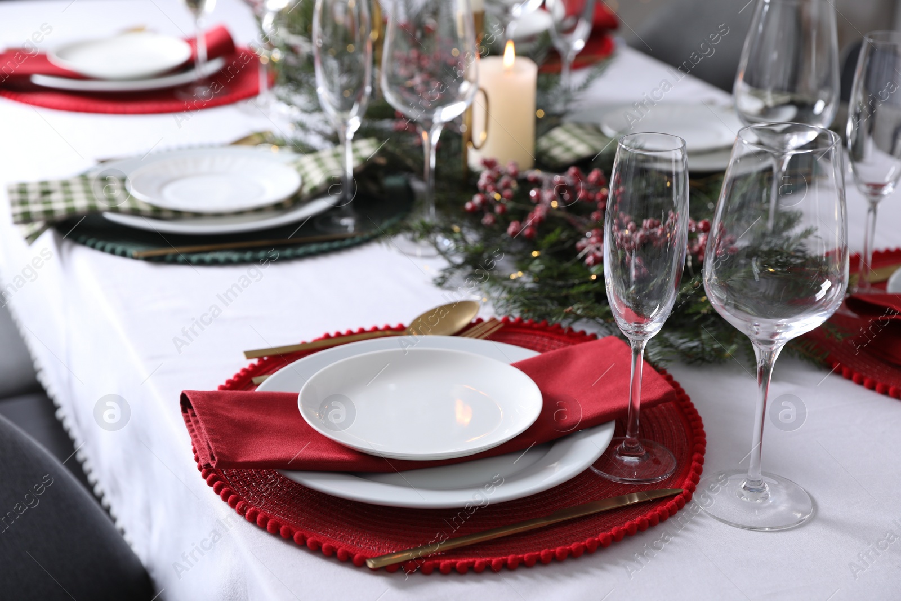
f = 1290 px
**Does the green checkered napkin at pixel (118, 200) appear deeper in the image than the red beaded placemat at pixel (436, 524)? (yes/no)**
yes

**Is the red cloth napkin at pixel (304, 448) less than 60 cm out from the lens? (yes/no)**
no

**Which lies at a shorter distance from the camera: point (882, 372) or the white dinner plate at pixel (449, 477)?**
The white dinner plate at pixel (449, 477) is in front.

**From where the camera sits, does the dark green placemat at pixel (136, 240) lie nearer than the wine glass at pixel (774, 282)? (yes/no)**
no

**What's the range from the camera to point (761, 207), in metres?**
The camera is 0.893 m from point (761, 207).

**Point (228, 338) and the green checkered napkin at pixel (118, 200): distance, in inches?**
Looks like 12.4 in.

